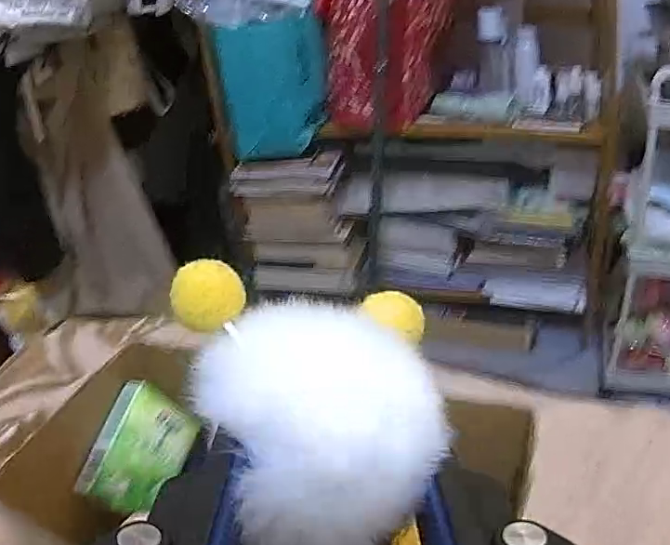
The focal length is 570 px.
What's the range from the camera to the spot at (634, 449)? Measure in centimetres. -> ~35.1 centimetres
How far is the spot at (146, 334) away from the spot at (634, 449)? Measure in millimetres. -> ~449 millimetres
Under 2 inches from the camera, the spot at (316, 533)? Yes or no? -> No
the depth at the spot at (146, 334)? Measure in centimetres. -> ~54.8 centimetres
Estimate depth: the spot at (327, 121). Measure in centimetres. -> ~96.2 centimetres
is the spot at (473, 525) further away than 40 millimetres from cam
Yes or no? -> Yes
